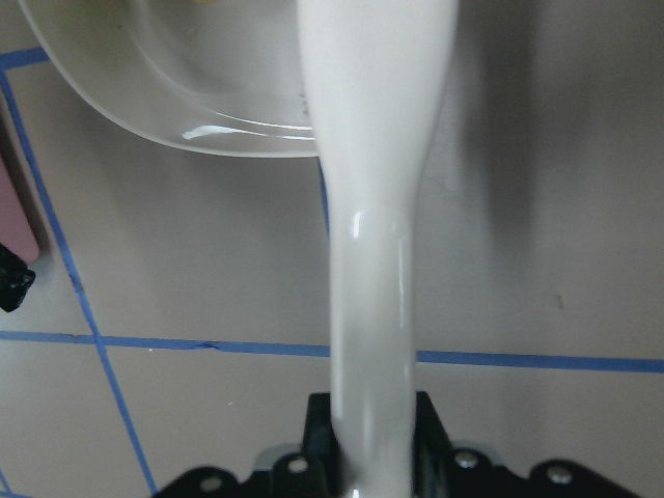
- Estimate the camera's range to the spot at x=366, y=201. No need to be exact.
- Close to 12 cm.
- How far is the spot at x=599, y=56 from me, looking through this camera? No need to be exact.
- Maybe 24 cm.
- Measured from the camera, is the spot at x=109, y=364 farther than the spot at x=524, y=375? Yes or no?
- yes
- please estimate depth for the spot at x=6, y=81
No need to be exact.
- Maybe 34 cm.
